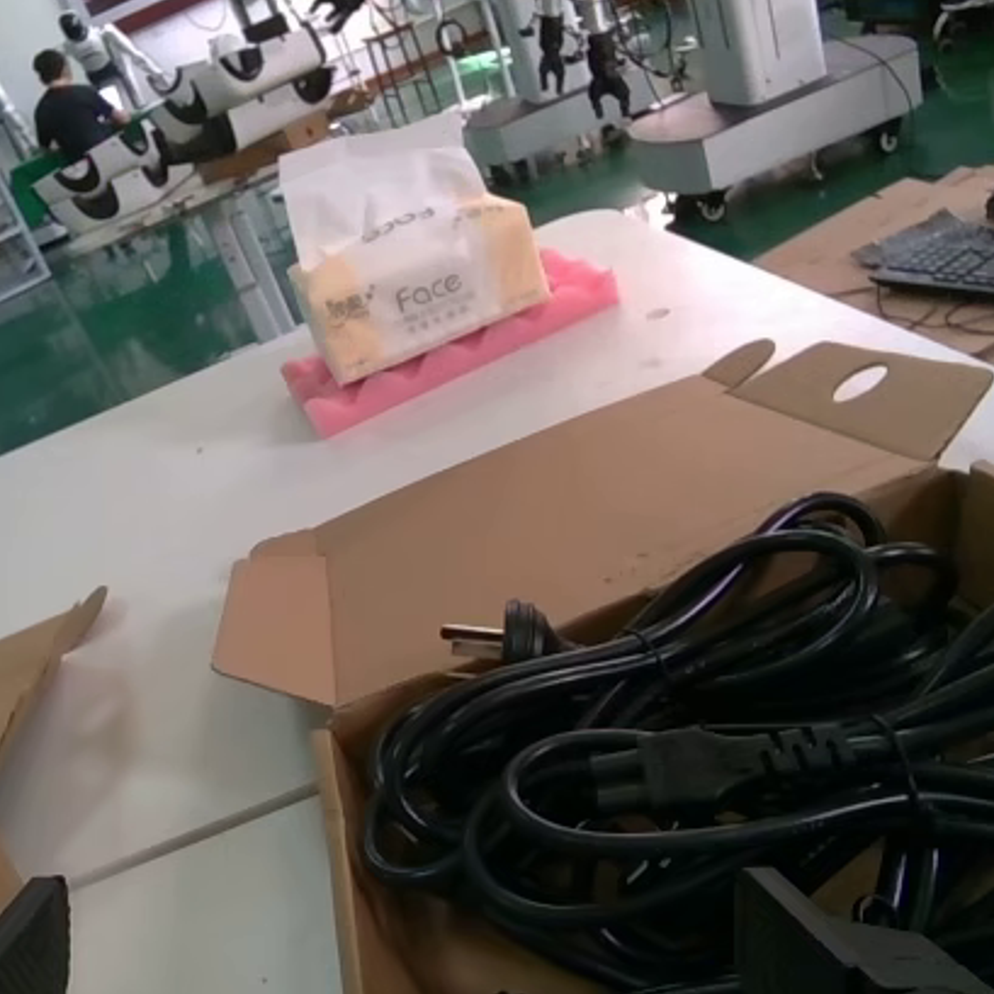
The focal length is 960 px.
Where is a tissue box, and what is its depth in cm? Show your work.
Pixel: (411, 280)
Edges: (296, 277), (515, 204)
Apparent size = √((515 − 296)² + (277 − 204)²) = 231 px
Real size ≈ 15.2 cm
Distance = focal length × real size / apparent size = 960 × 15.2 / 231 = 63.2 cm
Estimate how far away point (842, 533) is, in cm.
32.0
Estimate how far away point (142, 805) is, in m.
0.42
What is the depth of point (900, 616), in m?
0.29
